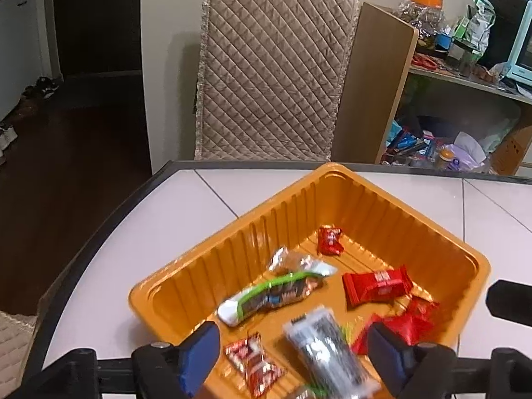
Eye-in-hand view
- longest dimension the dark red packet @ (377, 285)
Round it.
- 7 centimeters
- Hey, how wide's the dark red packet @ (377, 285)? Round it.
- 3 centimeters
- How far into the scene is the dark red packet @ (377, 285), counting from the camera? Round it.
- 34 centimeters
